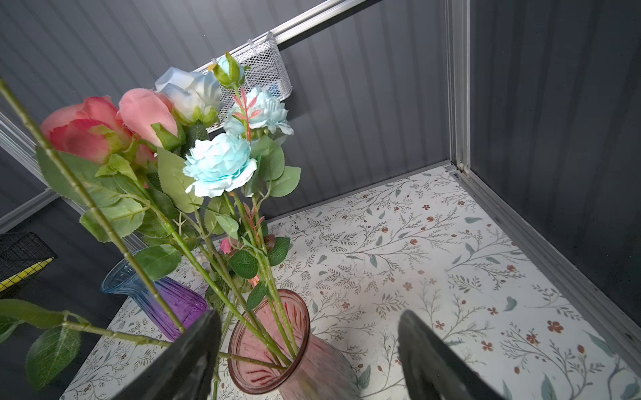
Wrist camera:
The answer for where the vase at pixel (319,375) is vertically in the image relative to the pink rose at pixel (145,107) is down.
Best lateral move for the gripper to clear the vase: left.
from the camera's view, the pink rose is, relative to the vase, on the left.
